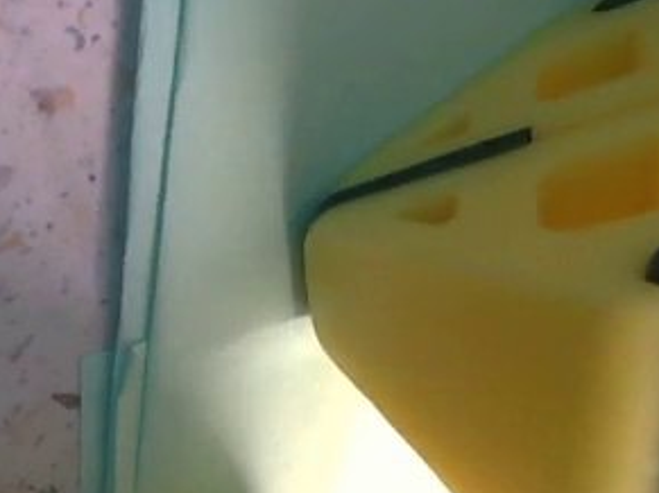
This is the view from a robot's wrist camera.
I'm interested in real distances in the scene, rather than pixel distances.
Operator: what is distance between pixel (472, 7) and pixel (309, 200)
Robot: About 1.1 inches
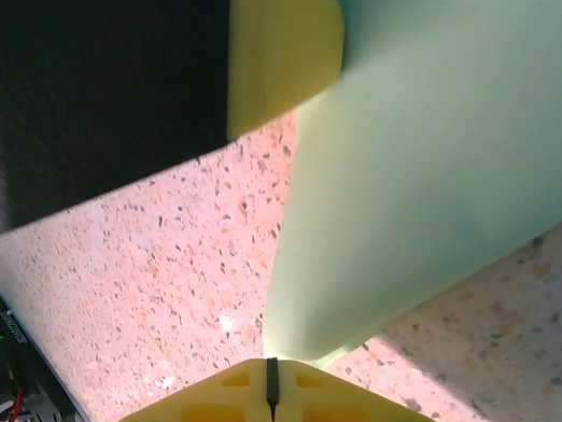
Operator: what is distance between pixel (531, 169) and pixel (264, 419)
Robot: About 2.4 inches
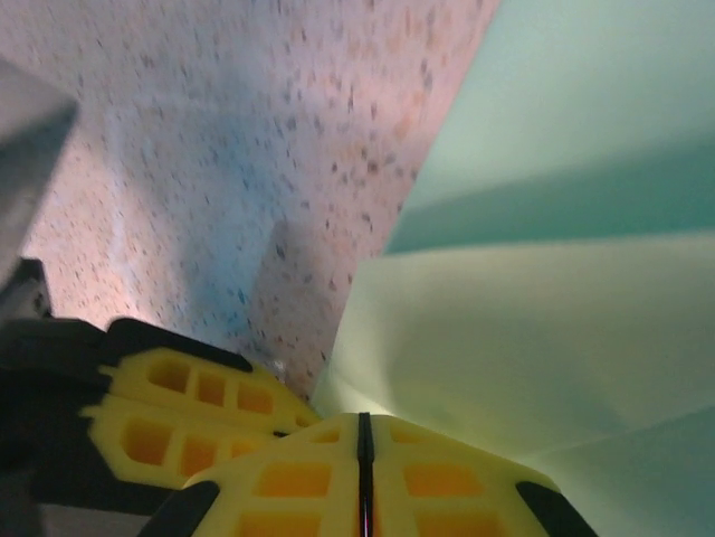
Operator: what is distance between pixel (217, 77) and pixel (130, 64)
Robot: About 2.3 inches
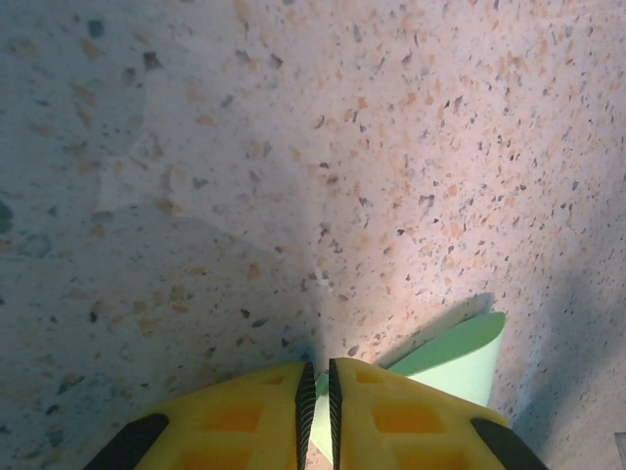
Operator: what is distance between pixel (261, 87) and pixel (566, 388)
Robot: About 9.4 inches
